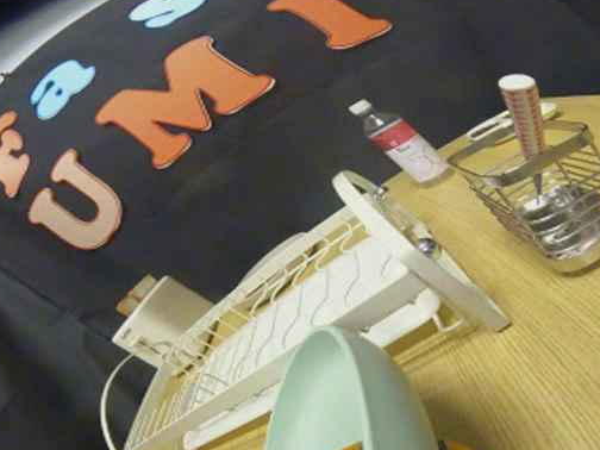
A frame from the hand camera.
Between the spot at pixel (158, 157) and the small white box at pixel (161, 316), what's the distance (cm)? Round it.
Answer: roughly 41 cm
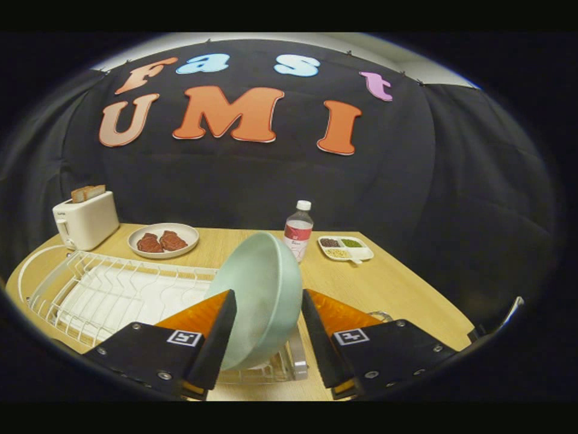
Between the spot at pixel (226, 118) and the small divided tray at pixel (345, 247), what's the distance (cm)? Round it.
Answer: roughly 61 cm
